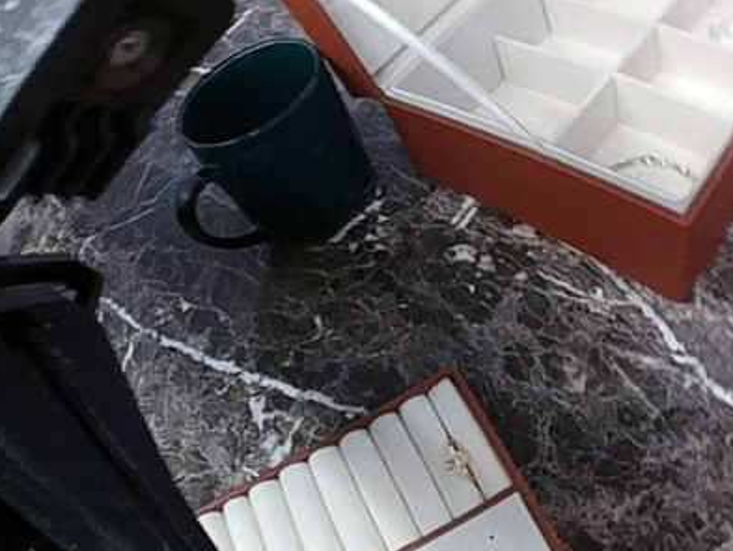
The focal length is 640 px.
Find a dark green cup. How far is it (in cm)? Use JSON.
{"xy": [273, 131], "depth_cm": 30.0}
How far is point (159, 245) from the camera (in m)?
0.428
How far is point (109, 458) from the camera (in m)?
0.108
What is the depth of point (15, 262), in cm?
13.9
